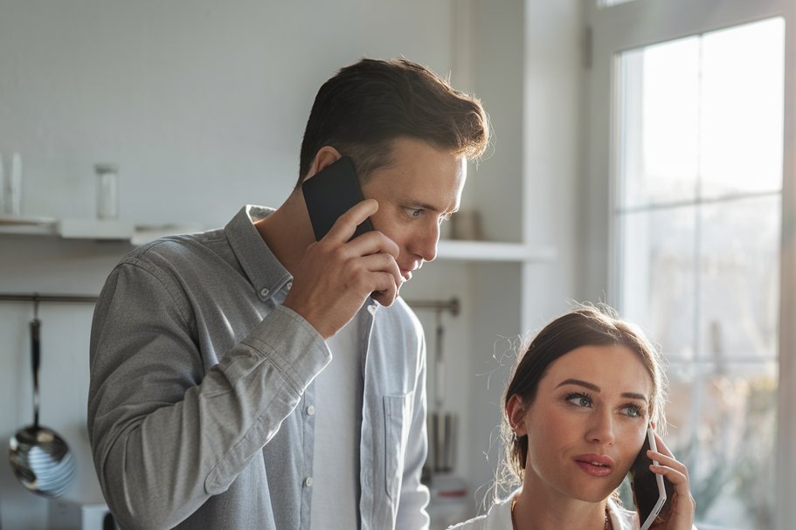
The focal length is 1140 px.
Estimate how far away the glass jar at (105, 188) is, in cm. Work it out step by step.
Edges: (106, 163), (105, 220)
True size ~ 13.7 cm
Size in the image = sqrt((106 - 105)**2 + (220 - 163)**2) = 57 px
Depth = focal length * true size / size in the image = 1140 * 13.7 / 57 = 274.0 cm
